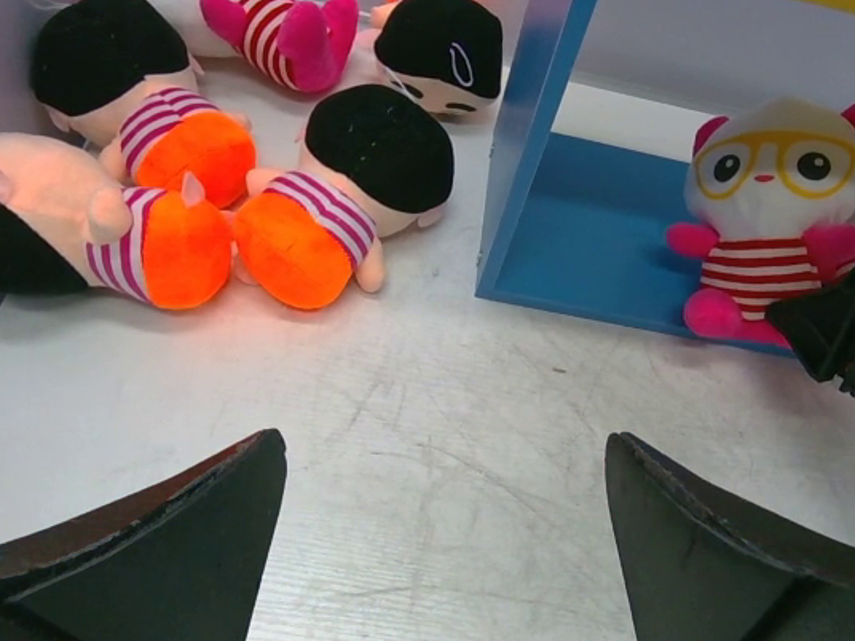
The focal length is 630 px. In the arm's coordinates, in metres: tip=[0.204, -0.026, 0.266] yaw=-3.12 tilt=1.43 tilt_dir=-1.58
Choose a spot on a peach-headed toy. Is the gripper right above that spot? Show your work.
Peach-headed toy: at (51, 228)
Going straight down, the gripper lands at: (379, 621)
Error right in the picture ~ -0.213 m
Error up in the picture ~ 0.193 m
Picture right, in the arm's axes = (cos(yaw), sin(yaw)) = (cos(-3.12), sin(-3.12)) = (-1.000, -0.022)
Picture up, in the arm's axes = (-sin(yaw), cos(yaw)) = (0.022, -1.000)
Move = error right * picture right + error up * picture up = -0.213 * (-1.000, -0.022) + 0.193 * (0.022, -1.000) = (0.217, -0.188) m
New position = tip + move = (0.204, -0.026) + (0.217, -0.188) = (0.421, -0.214) m
Distance to move = sqrt(0.217**2 + (-0.188)**2) = 0.287 m
Lined up (within 0.02 m)? 0.287 >= 0.02, so no
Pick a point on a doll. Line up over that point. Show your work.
Doll: at (112, 69)
Going straight down, the gripper lands at: (379, 621)
Error right in the picture ~ -0.222 m
Error up in the picture ~ 0.341 m
Picture right, in the arm's axes = (cos(yaw), sin(yaw)) = (cos(-3.12), sin(-3.12)) = (-1.000, -0.022)
Picture up, in the arm's axes = (-sin(yaw), cos(yaw)) = (0.022, -1.000)
Move = error right * picture right + error up * picture up = -0.222 * (-1.000, -0.022) + 0.341 * (0.022, -1.000) = (0.230, -0.336) m
New position = tip + move = (0.204, -0.026) + (0.230, -0.336) = (0.434, -0.362) m
Distance to move = sqrt(0.230**2 + (-0.336)**2) = 0.407 m
Lined up before moving (within 0.02 m)? 0.407 >= 0.02, so no
